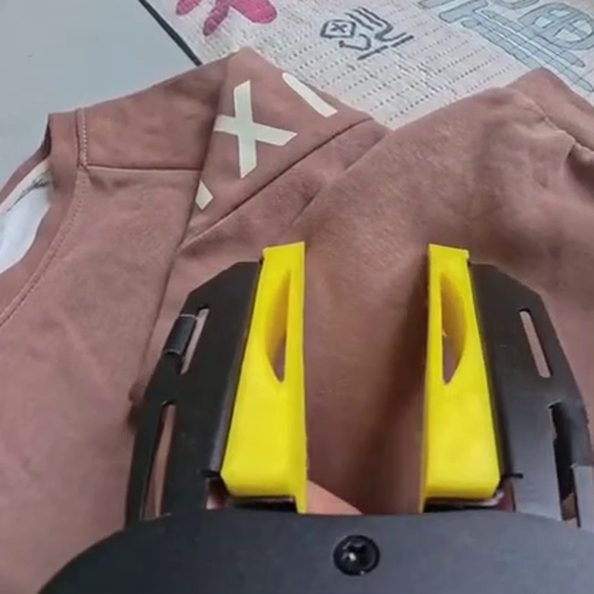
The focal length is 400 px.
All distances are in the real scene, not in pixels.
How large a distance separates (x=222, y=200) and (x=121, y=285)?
0.095 meters

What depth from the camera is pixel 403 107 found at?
31.4cm

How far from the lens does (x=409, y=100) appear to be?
31.7 cm

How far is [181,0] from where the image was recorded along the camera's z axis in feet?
1.506

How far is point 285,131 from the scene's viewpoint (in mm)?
281

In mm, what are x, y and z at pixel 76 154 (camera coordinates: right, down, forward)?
(-205, -120, 324)

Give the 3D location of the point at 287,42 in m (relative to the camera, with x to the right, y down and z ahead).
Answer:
(-0.020, -0.270, 0.374)

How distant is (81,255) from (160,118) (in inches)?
5.60

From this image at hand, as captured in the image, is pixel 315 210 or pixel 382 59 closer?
pixel 315 210

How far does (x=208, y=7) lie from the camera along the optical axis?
1.419 ft

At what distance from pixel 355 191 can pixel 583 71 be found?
0.320 meters

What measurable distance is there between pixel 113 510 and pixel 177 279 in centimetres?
14.9

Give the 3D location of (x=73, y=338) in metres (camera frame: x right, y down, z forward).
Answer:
(-0.156, 0.032, 0.261)

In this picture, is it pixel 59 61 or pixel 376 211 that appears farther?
pixel 59 61

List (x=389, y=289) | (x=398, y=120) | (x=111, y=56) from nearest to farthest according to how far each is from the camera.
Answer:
(x=389, y=289) → (x=398, y=120) → (x=111, y=56)

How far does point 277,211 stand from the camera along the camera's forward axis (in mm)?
258

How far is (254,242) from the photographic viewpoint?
9.94 inches

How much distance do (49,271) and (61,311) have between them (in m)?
0.039

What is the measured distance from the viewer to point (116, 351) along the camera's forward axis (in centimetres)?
25.6

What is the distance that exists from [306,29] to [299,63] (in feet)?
0.218

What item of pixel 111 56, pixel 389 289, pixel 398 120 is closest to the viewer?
pixel 389 289

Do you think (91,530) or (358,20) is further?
(358,20)

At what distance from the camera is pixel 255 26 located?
39.6cm
